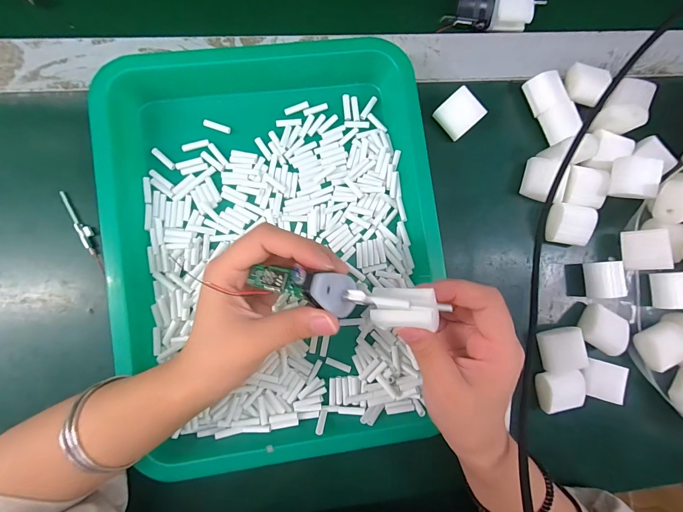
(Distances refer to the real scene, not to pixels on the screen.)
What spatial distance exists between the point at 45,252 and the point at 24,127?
0.361 feet

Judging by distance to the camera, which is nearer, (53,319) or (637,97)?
(53,319)

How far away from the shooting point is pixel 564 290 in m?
0.316

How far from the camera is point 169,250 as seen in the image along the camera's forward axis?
0.900 ft

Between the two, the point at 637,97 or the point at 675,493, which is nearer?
the point at 637,97

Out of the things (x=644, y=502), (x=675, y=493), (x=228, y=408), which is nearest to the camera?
(x=228, y=408)

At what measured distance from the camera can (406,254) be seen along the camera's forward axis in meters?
0.288

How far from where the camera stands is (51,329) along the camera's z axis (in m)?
0.274

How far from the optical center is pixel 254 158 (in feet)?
0.944

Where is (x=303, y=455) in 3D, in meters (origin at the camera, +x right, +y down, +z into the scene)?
(-0.030, 0.155, 0.256)

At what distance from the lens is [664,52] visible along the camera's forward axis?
13.15 inches

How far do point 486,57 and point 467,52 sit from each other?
19 mm

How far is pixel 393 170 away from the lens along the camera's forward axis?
11.41 inches

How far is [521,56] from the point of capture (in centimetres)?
32.2

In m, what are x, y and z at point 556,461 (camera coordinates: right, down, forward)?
(0.191, 0.183, 0.292)

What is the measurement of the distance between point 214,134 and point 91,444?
0.787 ft

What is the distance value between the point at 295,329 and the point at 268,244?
46mm

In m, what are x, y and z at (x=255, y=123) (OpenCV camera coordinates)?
(-0.077, -0.118, 0.291)

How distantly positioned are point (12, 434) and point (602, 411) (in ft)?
1.490

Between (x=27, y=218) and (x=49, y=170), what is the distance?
0.145ft

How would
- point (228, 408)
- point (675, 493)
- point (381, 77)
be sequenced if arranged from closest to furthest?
point (228, 408), point (381, 77), point (675, 493)

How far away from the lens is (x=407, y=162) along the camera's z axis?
0.283 m

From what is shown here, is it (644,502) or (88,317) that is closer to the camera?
(88,317)
